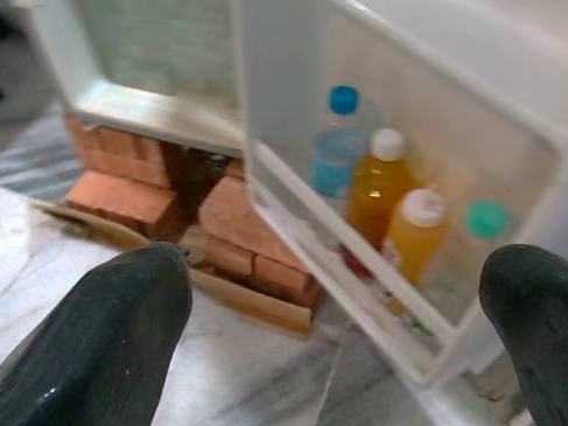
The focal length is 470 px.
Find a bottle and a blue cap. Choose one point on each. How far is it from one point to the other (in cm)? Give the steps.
Bottle: pixel (339, 144), depth ≈ 49.8 cm
Blue cap: pixel (343, 97), depth ≈ 46.2 cm
Gap across the image ≈ 3.8 cm
Depth gap = 49.8 − 46.2 = 3.6 cm
Total distance = √(gap across the image² + depth gap²) = √(3.8² + 3.6²) = 5.2 cm
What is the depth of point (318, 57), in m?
0.496
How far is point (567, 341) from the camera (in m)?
0.073
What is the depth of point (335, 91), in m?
0.466
